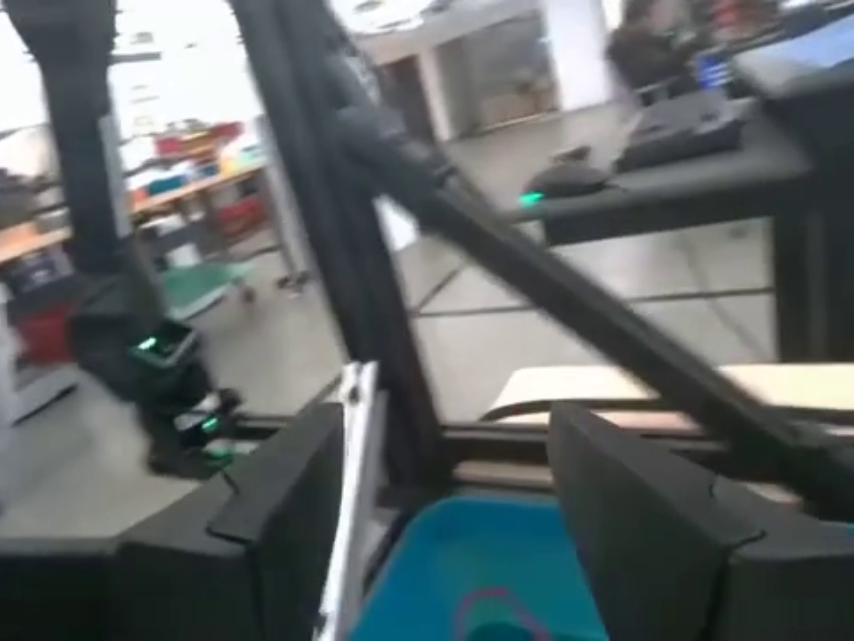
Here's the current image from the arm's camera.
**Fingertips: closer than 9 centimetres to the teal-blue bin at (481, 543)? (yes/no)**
no

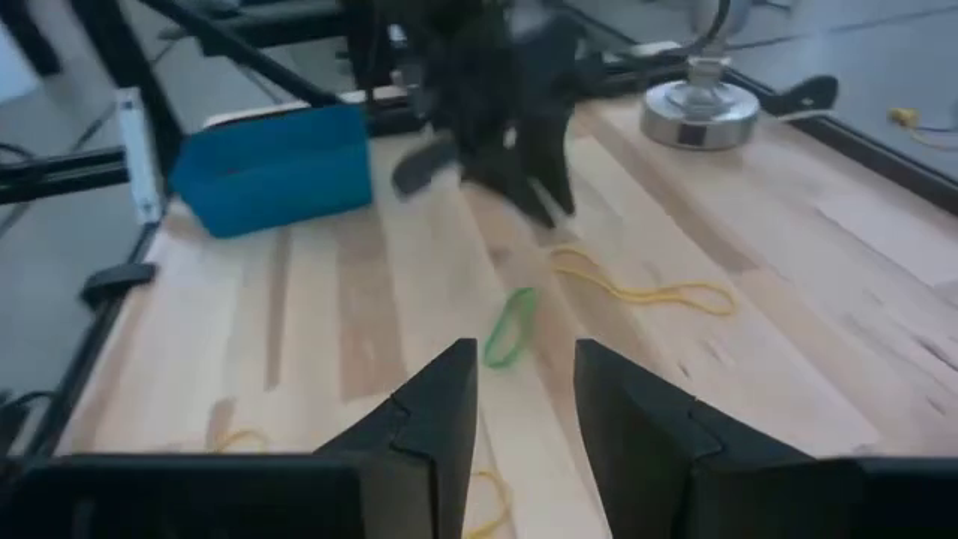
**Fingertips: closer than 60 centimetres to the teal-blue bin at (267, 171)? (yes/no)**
yes

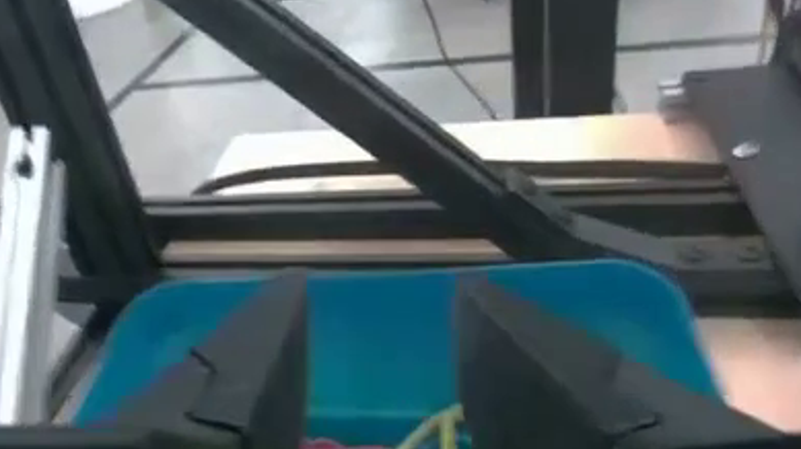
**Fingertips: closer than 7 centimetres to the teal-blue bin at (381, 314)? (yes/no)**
no

